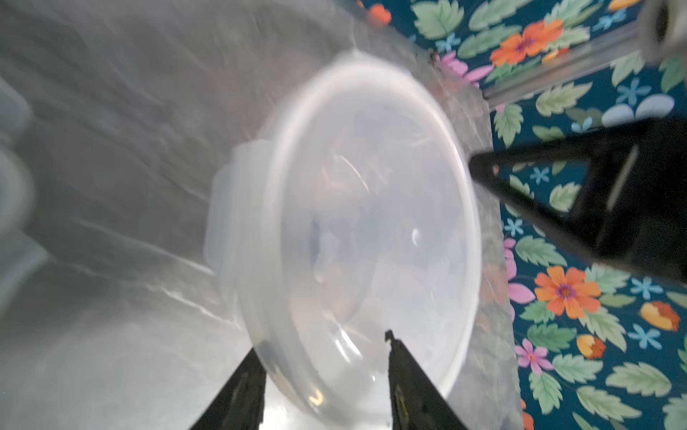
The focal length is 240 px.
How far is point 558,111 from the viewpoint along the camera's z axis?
0.422 m

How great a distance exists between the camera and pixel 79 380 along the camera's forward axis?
0.101 m

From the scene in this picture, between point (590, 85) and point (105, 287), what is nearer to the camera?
point (105, 287)

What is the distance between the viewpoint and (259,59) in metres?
0.166

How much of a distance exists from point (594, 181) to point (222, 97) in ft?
0.643

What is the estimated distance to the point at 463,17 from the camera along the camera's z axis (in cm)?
30.1

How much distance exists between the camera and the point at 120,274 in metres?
0.112

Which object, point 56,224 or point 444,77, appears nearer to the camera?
point 56,224

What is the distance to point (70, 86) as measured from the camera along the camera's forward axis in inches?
4.21

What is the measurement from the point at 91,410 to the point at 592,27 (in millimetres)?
637

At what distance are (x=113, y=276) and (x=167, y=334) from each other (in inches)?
1.43

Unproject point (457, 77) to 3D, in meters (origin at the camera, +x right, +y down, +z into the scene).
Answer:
(0.202, -0.212, 0.387)

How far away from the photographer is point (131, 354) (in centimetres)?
11.2

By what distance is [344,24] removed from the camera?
8.84 inches

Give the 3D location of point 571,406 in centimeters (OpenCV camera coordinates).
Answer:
(43.9, 32.4, 43.7)

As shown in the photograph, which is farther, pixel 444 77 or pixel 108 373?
pixel 444 77

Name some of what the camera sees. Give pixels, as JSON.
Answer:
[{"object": "round lunch box", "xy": [371, 223]}]

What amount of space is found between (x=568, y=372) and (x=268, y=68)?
65.9cm
